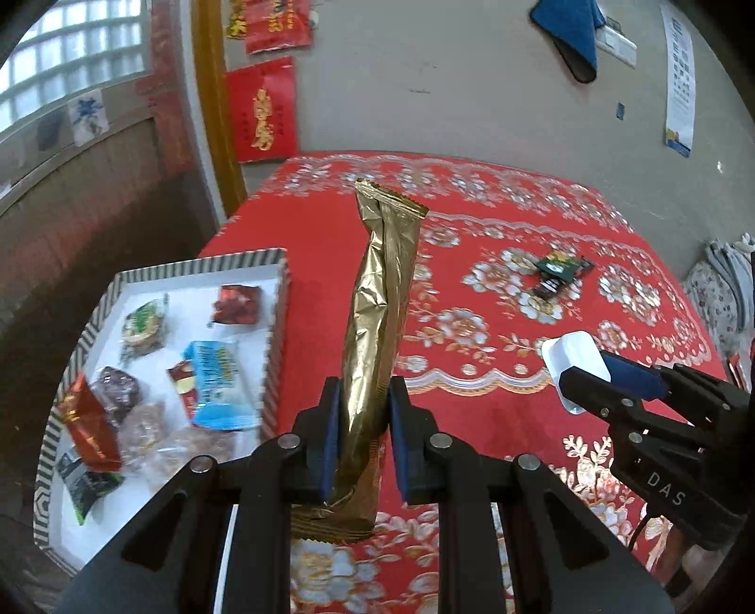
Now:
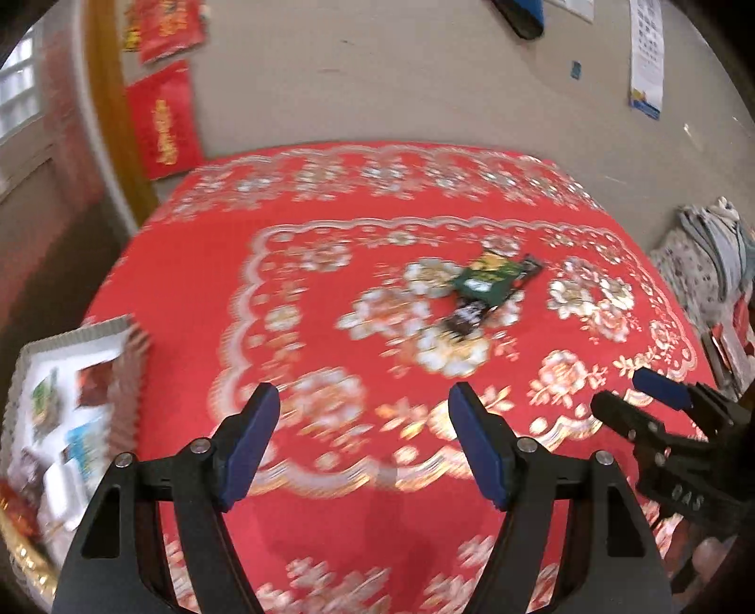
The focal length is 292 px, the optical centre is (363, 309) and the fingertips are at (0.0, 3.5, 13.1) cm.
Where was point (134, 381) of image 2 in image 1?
[283, 306]
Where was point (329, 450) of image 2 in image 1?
[469, 362]
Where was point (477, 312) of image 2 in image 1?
[554, 286]
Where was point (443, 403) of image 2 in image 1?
[540, 340]
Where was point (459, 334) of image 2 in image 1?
[543, 299]
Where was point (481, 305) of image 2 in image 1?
[556, 282]
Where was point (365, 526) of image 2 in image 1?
[500, 417]
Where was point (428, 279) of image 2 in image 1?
[517, 262]
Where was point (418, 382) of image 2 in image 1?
[522, 324]
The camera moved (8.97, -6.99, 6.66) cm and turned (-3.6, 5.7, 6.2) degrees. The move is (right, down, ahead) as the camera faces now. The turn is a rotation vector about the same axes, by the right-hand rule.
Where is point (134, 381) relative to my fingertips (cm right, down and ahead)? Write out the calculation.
Same point in image 1: (283, 306)
Lens distortion: too large to triangulate
Depth ≈ 17.7 cm
Right of the camera ≈ -18.5 cm
Down from the camera ≈ 5.8 cm
From the fingertips = (right, down, depth) - fingertips = (-18.5, 5.8, 17.7) - (0.0, 3.5, 13.1) = (-18.5, 2.3, 4.6) cm
Is that point where the fingertips would close? no
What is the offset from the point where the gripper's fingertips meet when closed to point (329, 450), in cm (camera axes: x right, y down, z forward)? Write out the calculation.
Same point in image 1: (469, 362)
Lens distortion: too large to triangulate
Depth ≈ 17.1 cm
Right of the camera ≈ -2.2 cm
Down from the camera ≈ 9.0 cm
From the fingertips = (right, down, depth) - fingertips = (-2.2, 9.0, 17.1) - (0.0, 3.5, 13.1) = (-2.2, 5.5, 4.0) cm
Is that point where the fingertips would close? no
